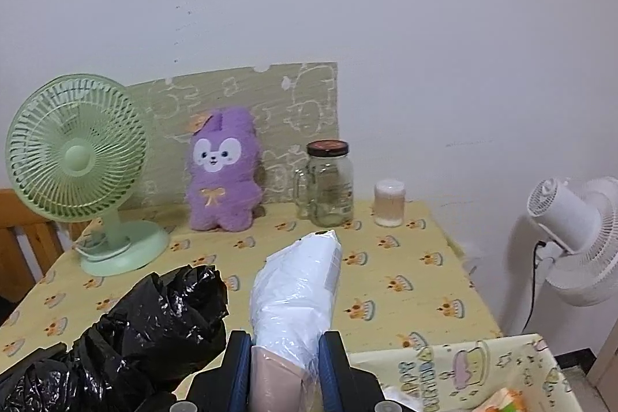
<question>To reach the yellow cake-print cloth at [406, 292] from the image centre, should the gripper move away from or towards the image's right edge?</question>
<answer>towards</answer>
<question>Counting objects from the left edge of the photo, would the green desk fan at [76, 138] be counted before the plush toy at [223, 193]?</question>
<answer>yes</answer>
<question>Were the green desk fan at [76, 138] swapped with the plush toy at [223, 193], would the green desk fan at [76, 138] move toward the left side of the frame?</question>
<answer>no</answer>
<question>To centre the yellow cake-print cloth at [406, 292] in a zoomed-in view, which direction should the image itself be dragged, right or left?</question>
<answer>left</answer>
